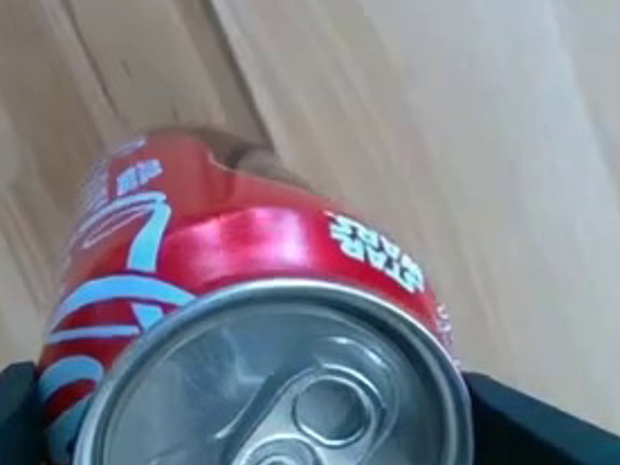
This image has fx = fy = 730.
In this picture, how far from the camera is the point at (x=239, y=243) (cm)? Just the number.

9.2

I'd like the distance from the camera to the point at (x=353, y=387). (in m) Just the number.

0.092

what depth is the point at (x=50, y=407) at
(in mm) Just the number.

90

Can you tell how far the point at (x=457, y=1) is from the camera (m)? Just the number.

0.213

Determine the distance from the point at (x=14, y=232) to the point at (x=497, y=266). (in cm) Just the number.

21.4

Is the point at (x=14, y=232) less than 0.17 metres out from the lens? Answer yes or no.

No.

